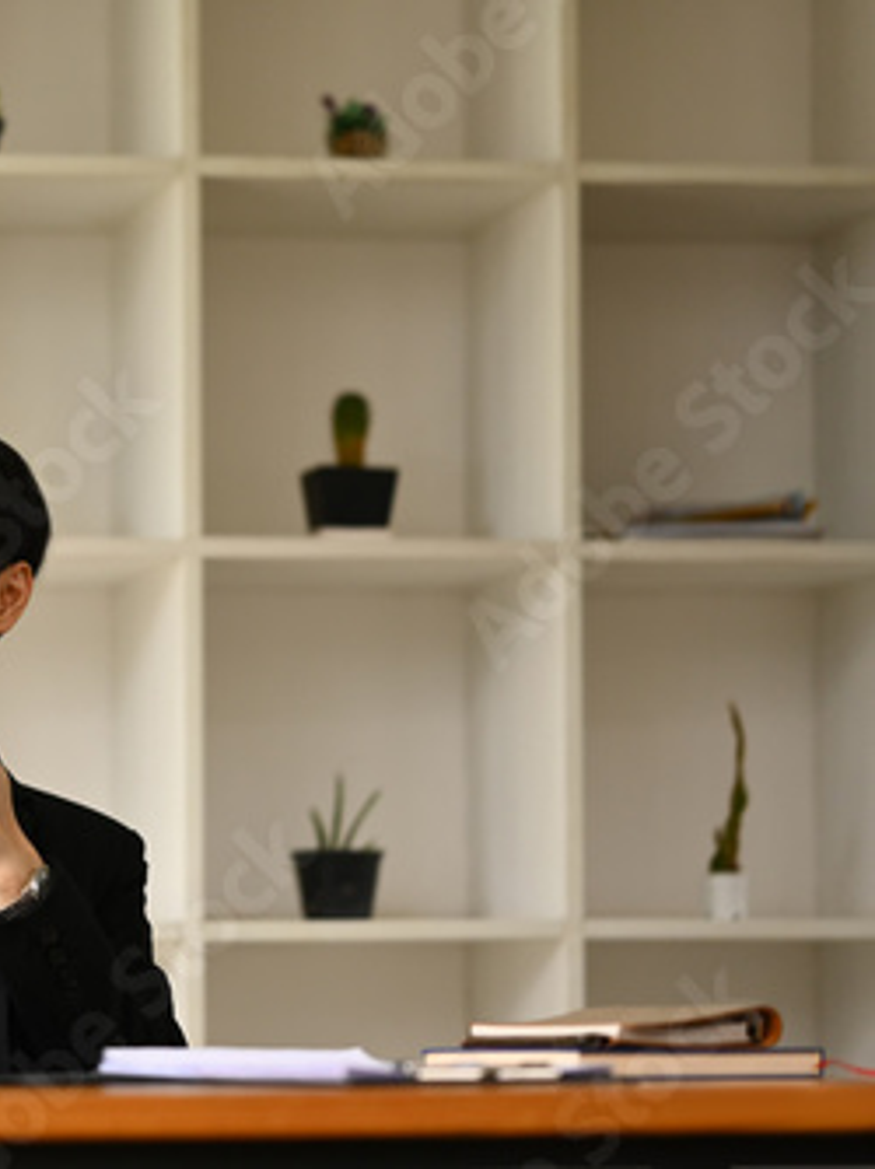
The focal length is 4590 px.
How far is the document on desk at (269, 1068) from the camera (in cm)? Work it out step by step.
Endpoints: (99, 1062), (401, 1068)
Real size ≈ 19.5 cm
Size in the image = √((401 − 99)² + (1068 − 1062)²) = 302 px
Distance from the camera = focal length × real size / size in the image = 4590 × 19.5 / 302 = 296.4 cm
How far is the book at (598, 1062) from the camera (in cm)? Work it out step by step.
Endpoints: (419, 1065), (828, 1065)
Real size ≈ 28.3 cm
Size in the image = 828 − 419 = 409 px
Distance from the camera = focal length × real size / size in the image = 4590 × 28.3 / 409 = 317.6 cm
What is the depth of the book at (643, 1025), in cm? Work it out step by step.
Endpoints: (467, 1033), (783, 1025)
Real size ≈ 23.1 cm
Size in the image = √((783 − 467)² + (1033 − 1025)²) = 316 px
Distance from the camera = focal length × real size / size in the image = 4590 × 23.1 / 316 = 335.5 cm
